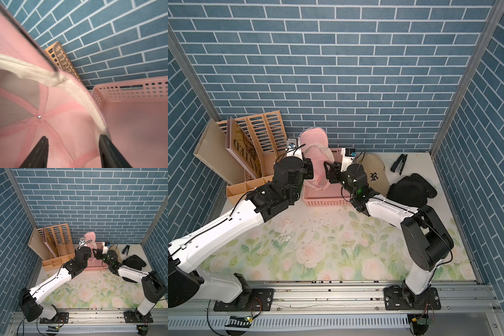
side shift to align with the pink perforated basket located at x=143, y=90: Right 24.0 centimeters.
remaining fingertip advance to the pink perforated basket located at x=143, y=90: 22.7 centimeters.
